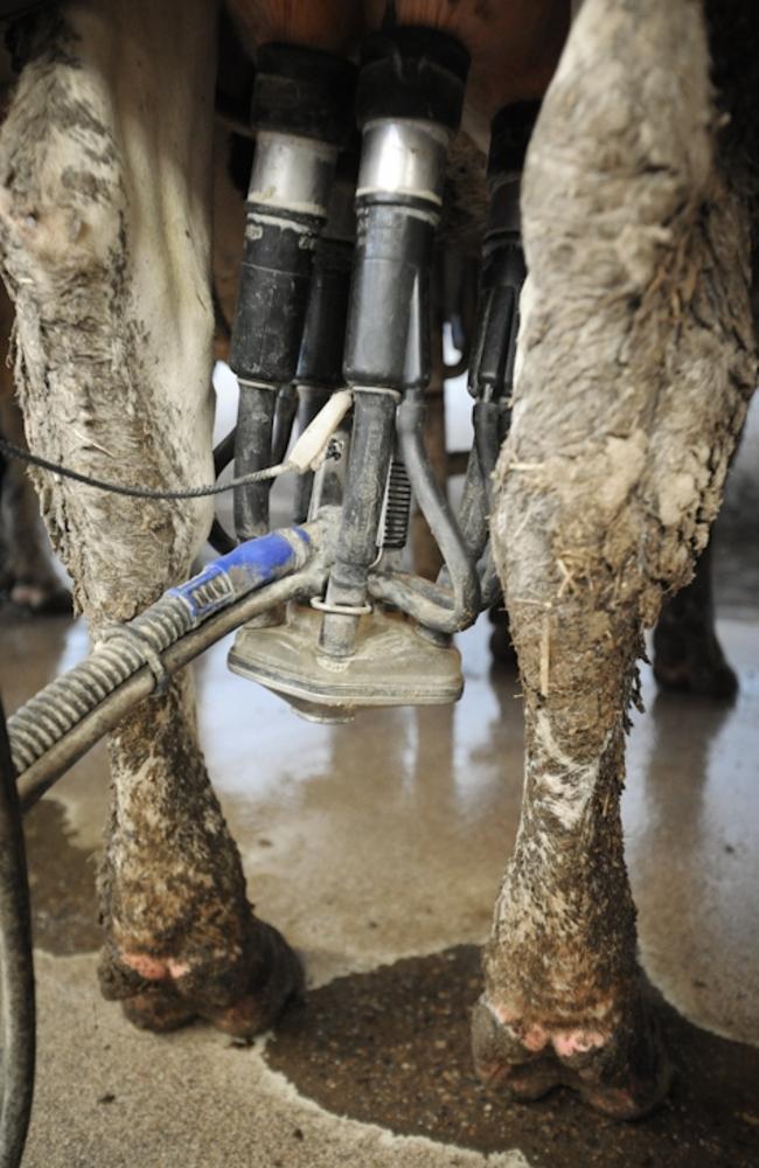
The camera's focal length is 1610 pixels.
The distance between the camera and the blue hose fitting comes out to 96.1 centimeters.
